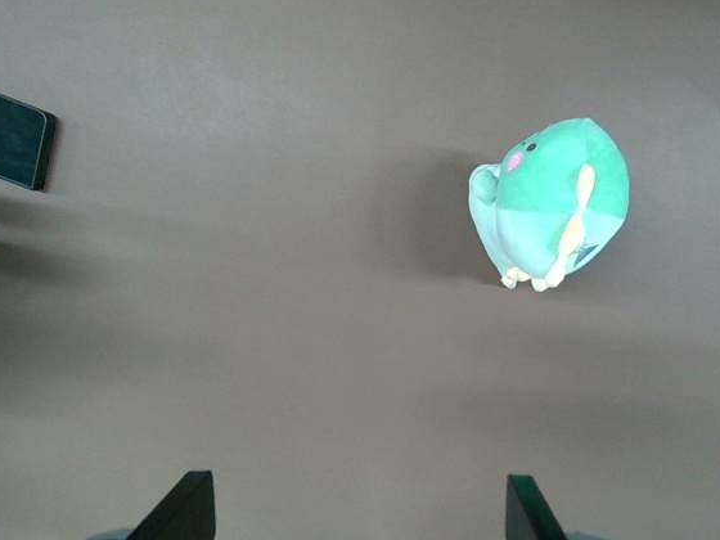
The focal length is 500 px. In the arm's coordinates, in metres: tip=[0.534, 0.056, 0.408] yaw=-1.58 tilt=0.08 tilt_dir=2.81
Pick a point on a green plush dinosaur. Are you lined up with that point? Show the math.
Green plush dinosaur: at (547, 207)
Spot straight below the gripper: (393, 289)
Gap right in the image ~ 0.121 m
Gap up in the image ~ 0.091 m
Image right, in the arm's axes = (cos(yaw), sin(yaw)) = (cos(-1.58), sin(-1.58)) = (-0.009, -1.000)
Image up, in the arm's axes = (-sin(yaw), cos(yaw)) = (1.000, -0.009)
Move = gap right * image right + gap up * image up = 0.121 * (-0.009, -1.000) + 0.091 * (1.000, -0.009) = (0.090, -0.122) m
Target = tip + move = (0.534, 0.056) + (0.090, -0.122) = (0.624, -0.066) m
Length of the move = sqrt(0.090**2 + (-0.122)**2) = 0.152 m
Lined up (within 0.02 m)? 0.152 >= 0.02, so no
